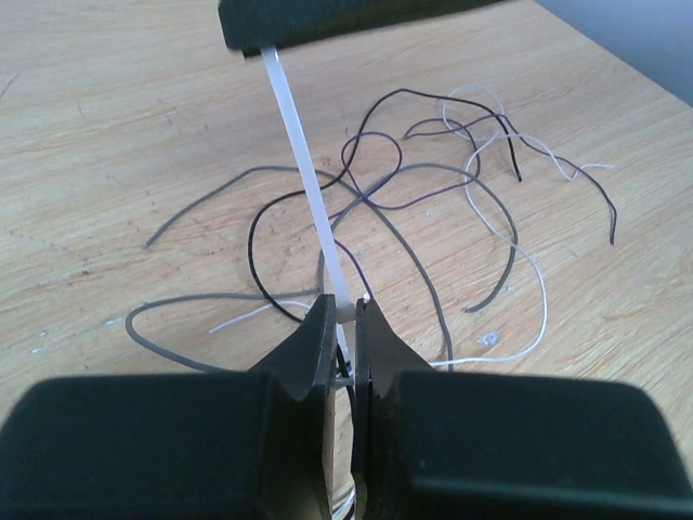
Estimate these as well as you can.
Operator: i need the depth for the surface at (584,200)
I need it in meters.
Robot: 0.373 m
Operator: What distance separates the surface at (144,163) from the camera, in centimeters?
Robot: 31.3 cm
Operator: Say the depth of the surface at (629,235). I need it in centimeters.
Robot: 35.8 cm
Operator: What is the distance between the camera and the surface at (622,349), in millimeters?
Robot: 294 mm
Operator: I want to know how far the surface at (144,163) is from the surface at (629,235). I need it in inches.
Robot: 15.7 in
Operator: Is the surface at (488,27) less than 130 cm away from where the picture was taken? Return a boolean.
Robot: true
